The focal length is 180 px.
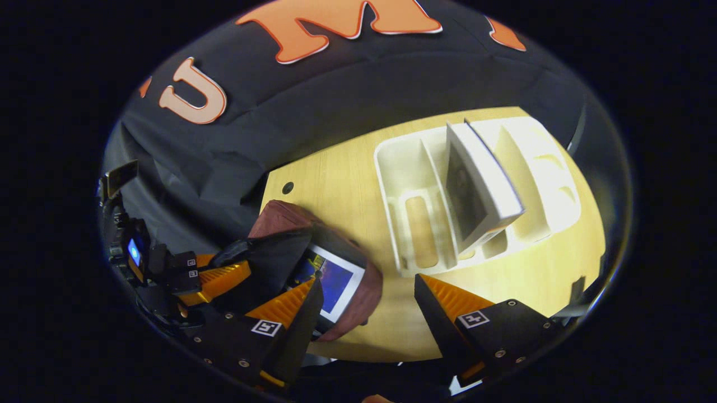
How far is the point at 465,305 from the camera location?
0.264 ft

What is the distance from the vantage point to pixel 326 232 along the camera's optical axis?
0.379 meters

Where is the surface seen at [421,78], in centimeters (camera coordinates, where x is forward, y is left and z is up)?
(30.8, -15.0, 35.1)

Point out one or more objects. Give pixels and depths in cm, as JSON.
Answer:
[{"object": "shelf", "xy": [403, 168], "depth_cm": 32.7}, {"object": "blue-covered book", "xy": [333, 283], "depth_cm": 34.7}]

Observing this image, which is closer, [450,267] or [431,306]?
[431,306]

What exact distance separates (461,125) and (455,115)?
400mm

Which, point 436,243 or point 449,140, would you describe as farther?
point 436,243

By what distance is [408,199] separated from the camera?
1.308ft

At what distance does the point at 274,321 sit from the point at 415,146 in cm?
30.7

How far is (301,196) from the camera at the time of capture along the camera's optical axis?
55.8 centimetres

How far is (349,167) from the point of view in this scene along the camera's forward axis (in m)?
0.535

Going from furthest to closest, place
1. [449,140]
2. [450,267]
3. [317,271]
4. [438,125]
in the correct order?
[438,125] > [317,271] > [450,267] > [449,140]

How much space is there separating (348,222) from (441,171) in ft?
0.851

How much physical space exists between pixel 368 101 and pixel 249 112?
1.066 ft

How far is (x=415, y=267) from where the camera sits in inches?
12.79

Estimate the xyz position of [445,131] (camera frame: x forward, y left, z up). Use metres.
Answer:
(0.239, -0.135, 0.134)

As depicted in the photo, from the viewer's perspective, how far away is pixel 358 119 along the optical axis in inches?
18.47

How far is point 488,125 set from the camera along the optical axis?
211mm
